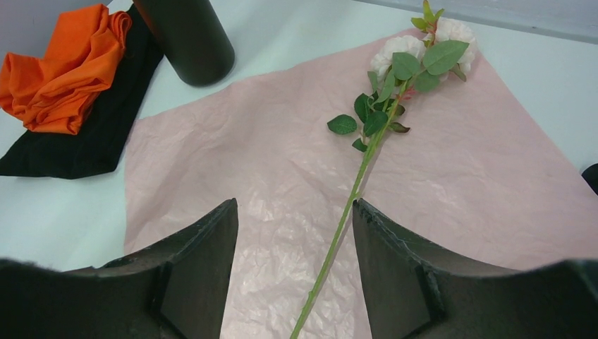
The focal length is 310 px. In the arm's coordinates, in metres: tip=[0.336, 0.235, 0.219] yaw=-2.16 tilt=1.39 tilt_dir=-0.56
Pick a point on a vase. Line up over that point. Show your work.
Vase: at (187, 39)
Going straight down, the gripper lands at: (326, 275)
Gap right in the image ≈ -0.168 m
Gap up in the image ≈ 0.297 m
Image right, in the arm's axes = (cos(yaw), sin(yaw)) = (cos(-2.16), sin(-2.16)) = (-0.556, -0.831)
Image up, in the arm's axes = (-sin(yaw), cos(yaw)) = (0.831, -0.556)
Move = gap right · image right + gap up · image up = -0.168 · (-0.556, -0.831) + 0.297 · (0.831, -0.556) = (0.340, -0.026) m
Goal = tip + move = (0.336, 0.235) + (0.340, -0.026) = (0.676, 0.209) m
Distance to move = √(0.340² + (-0.026)²) = 0.341 m
Lined up to begin with (within 0.02 m)? 0.341 ≥ 0.02, so no
